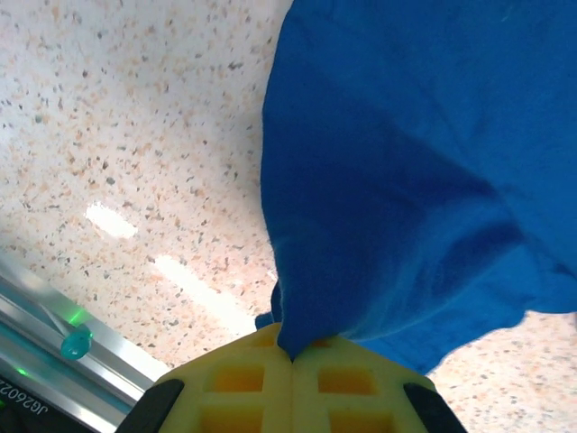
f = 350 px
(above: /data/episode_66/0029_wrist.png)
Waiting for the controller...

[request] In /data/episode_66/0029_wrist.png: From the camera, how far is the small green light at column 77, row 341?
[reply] 18.4 cm.
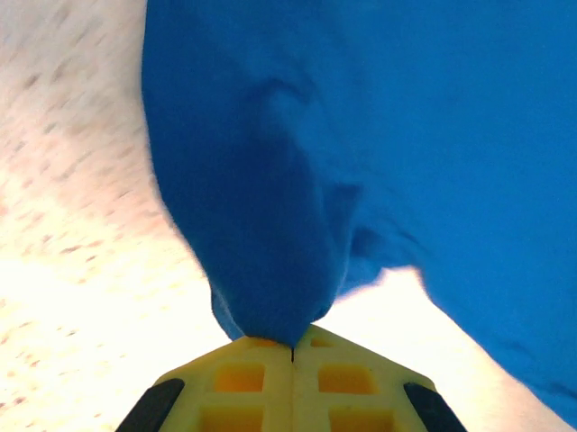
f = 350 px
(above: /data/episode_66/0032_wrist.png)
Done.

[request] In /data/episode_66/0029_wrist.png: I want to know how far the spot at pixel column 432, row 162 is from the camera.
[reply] 16.9 cm.
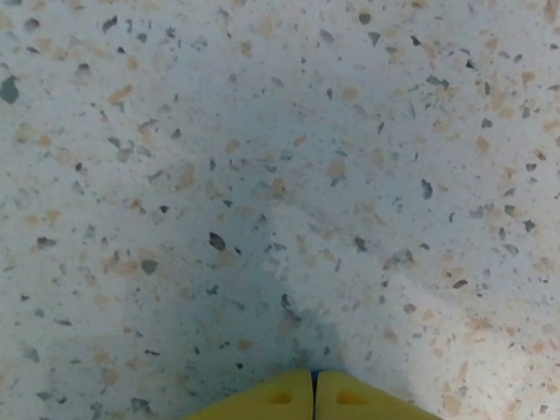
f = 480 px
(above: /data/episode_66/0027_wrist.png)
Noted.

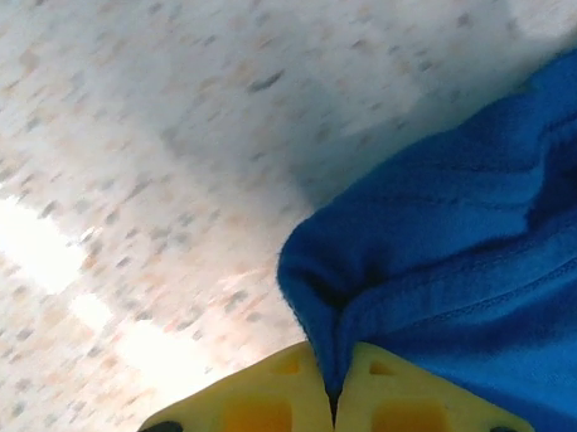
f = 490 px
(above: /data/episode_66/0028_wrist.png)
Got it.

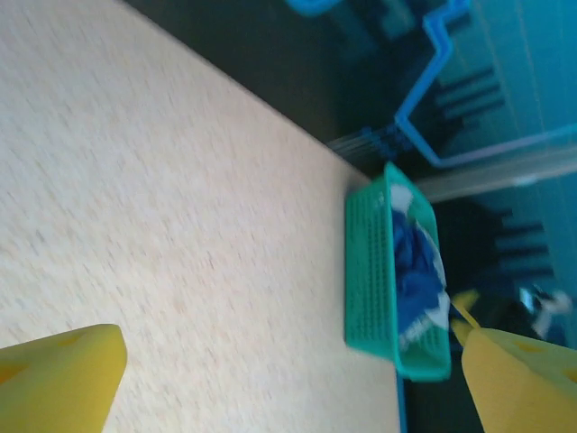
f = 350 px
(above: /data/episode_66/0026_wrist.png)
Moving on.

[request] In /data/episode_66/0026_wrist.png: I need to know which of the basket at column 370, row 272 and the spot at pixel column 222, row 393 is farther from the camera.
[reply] The basket at column 370, row 272.
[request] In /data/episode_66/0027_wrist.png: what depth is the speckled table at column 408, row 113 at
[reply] 9.9 cm.
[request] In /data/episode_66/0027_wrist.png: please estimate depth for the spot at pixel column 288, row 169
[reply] 9.5 cm.
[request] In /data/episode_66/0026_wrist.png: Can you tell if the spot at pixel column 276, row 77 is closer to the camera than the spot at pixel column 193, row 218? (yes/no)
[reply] No.
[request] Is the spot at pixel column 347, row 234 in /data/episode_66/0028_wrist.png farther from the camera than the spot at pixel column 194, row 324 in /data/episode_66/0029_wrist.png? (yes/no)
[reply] No.
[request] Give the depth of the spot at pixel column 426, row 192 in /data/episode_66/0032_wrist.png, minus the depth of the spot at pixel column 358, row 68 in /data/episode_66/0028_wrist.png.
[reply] 11.5 cm.
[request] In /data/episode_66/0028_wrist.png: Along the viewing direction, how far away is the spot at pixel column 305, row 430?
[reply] 6.4 cm.
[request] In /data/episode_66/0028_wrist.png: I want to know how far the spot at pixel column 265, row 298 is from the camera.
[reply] 12.9 cm.
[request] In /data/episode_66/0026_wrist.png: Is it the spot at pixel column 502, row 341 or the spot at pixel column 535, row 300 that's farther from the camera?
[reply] The spot at pixel column 535, row 300.
